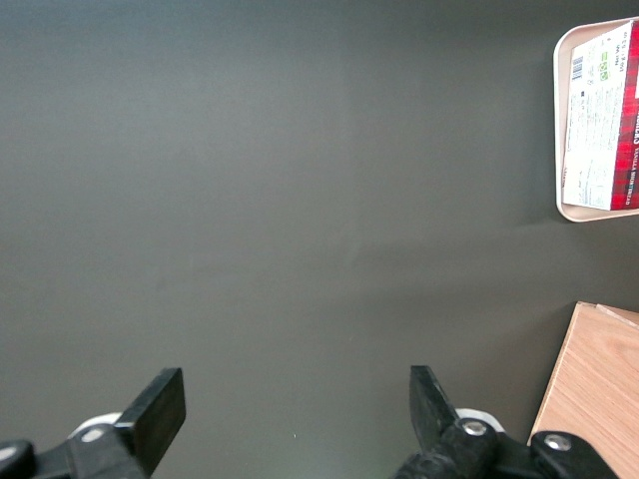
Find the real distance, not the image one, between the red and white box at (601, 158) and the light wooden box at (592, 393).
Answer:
I get 0.315 meters.
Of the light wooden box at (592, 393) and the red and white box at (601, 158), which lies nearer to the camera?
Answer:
The closer one is the red and white box.
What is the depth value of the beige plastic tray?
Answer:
Somewhere near 0.494 meters.
